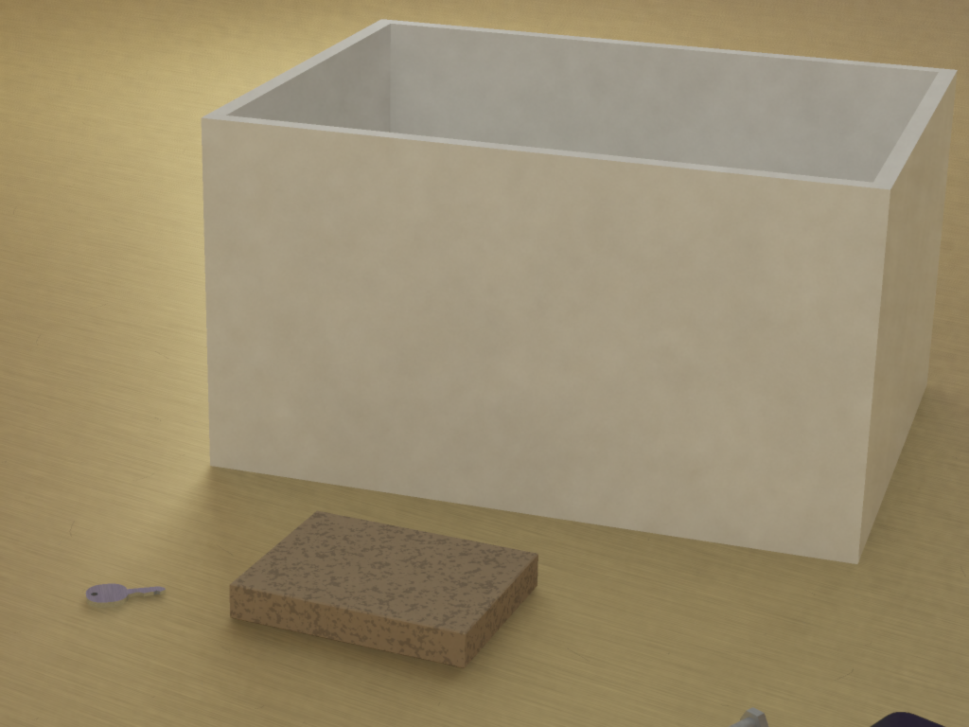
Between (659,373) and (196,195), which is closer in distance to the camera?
(659,373)

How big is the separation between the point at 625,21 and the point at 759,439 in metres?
1.453

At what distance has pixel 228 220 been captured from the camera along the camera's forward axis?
130.7cm

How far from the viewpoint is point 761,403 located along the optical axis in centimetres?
124.0

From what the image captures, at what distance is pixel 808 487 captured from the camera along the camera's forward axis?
1248 mm

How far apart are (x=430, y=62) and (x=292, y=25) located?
105.9cm

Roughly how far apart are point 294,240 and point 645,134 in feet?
1.053

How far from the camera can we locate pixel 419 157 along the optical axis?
1.255 metres

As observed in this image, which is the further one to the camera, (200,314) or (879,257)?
(200,314)

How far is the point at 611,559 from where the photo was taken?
1.254 metres

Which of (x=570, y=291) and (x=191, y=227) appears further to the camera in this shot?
(x=191, y=227)

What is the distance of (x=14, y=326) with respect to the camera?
1.596m

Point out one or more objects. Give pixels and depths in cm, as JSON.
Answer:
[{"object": "key", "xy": [116, 594], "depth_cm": 119.4}]

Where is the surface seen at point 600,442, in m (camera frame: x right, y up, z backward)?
(0.067, -0.046, -1.279)

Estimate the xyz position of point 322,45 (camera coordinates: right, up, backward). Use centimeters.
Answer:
(-18.1, 35.4, -247.3)

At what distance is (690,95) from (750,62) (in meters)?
0.048

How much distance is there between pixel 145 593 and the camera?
1.198 meters

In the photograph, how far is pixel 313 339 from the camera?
131.5 centimetres
